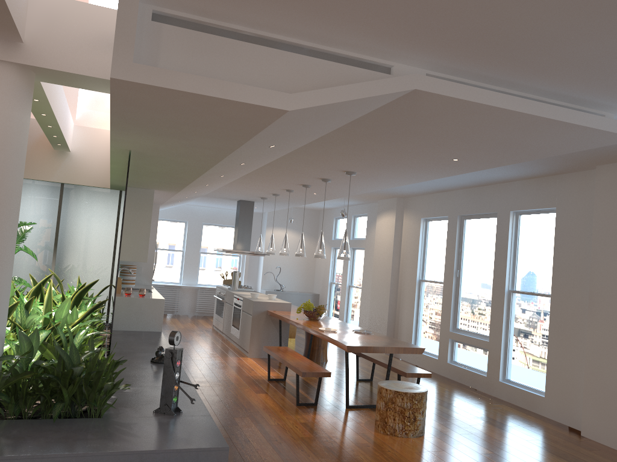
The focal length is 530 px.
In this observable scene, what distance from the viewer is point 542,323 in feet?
20.2

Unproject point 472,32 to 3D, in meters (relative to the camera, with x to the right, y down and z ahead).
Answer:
(0.82, -0.99, 2.68)

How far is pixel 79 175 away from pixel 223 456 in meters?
5.47

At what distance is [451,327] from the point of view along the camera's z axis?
25.2ft

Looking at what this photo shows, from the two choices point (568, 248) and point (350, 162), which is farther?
point (568, 248)

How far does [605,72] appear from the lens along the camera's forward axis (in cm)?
303

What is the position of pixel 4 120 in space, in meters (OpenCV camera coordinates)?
(-1.89, -0.69, 3.33)

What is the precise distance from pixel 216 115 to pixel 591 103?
2.48 m

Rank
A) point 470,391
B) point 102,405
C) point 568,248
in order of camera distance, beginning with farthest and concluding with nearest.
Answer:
point 470,391
point 568,248
point 102,405

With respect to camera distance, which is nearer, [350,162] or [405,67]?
[405,67]

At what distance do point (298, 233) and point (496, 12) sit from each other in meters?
10.4

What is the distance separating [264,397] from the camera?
5.71 m

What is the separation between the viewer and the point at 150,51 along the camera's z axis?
267cm

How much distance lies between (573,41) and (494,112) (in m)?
0.73

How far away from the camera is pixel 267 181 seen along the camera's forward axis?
7354 mm

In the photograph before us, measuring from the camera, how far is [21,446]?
287 centimetres

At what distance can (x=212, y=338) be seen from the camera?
930 centimetres

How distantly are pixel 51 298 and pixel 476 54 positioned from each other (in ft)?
12.0

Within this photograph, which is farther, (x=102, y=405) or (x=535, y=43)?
(x=102, y=405)

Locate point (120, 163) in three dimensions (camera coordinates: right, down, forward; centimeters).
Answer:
(-181, -64, 512)

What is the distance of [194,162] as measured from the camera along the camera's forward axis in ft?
15.2

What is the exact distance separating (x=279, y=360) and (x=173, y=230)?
23.3 feet

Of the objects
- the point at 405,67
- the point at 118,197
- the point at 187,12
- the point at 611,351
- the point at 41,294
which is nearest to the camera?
the point at 187,12
